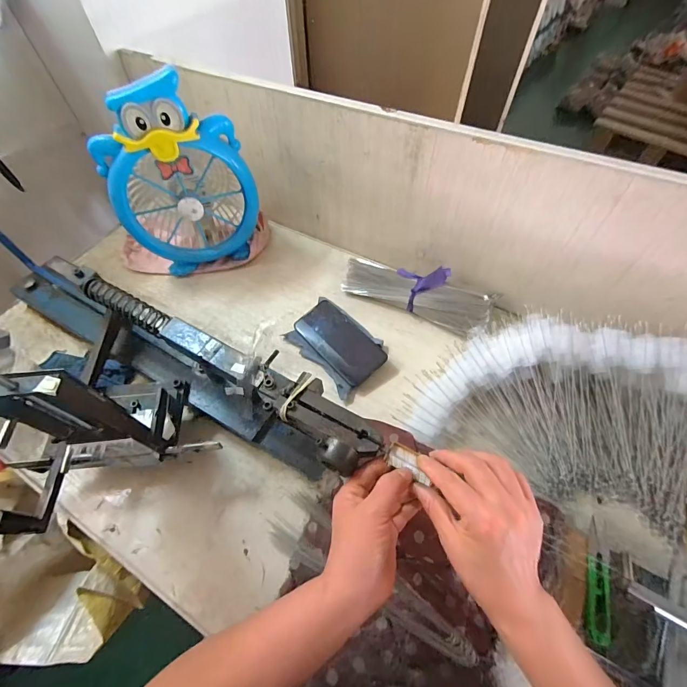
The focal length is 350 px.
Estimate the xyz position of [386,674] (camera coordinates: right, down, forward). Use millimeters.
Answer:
(46, 347, 367)

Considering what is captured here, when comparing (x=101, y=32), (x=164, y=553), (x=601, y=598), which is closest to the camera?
(x=601, y=598)

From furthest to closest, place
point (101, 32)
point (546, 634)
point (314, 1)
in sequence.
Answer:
point (314, 1) > point (101, 32) > point (546, 634)

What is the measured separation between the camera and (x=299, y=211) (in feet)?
2.33

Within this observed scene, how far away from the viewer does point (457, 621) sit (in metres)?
0.38

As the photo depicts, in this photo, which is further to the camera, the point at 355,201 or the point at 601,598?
the point at 355,201

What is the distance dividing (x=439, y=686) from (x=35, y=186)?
4.137 feet

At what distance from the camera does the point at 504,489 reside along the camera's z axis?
283 mm

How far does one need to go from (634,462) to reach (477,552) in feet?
1.11

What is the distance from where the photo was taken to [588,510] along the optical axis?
0.46 metres

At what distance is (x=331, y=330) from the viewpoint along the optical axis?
594mm

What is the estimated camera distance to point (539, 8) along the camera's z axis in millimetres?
1673

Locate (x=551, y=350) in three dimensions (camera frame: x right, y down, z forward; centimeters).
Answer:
(28.7, 0.9, 48.2)

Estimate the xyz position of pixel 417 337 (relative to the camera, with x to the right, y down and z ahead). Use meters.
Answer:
(0.129, -0.010, 0.605)

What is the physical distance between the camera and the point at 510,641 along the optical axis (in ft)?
0.84

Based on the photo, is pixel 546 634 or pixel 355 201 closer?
pixel 546 634

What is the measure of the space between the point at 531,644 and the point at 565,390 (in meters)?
0.32

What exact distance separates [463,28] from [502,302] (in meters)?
0.90

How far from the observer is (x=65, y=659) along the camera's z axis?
18.64 inches

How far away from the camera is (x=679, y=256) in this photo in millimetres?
430

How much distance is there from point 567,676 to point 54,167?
1.31 m

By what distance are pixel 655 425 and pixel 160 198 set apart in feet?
2.91

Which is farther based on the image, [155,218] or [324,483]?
[155,218]
